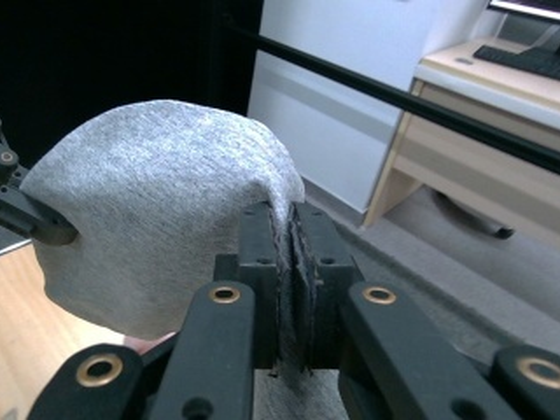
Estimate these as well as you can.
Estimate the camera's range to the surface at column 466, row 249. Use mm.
1715 millimetres.
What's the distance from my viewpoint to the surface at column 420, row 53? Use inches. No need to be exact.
50 inches.
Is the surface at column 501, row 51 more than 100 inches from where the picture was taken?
No.
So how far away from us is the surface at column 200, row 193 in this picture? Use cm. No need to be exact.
13 centimetres.
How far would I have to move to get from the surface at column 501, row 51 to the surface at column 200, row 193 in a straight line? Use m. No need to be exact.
1.61 metres.
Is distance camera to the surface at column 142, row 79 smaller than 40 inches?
No.
